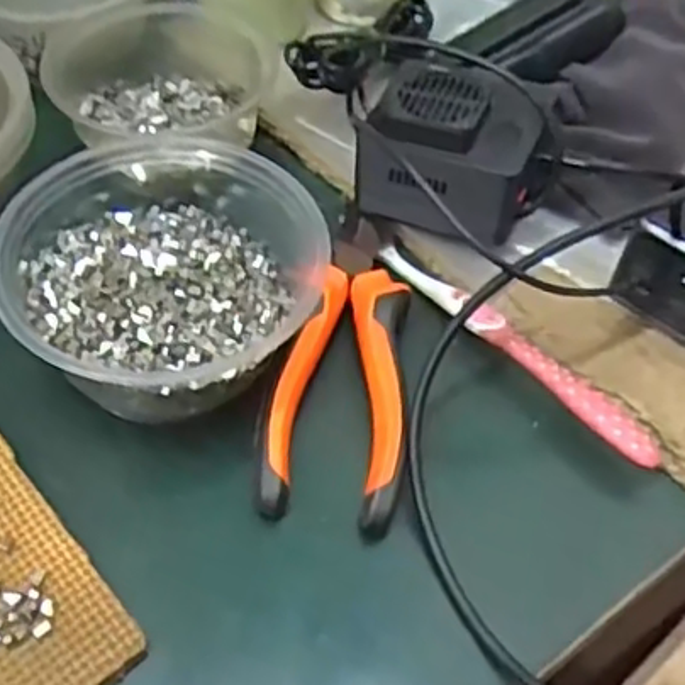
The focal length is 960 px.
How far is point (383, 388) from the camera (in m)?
0.41
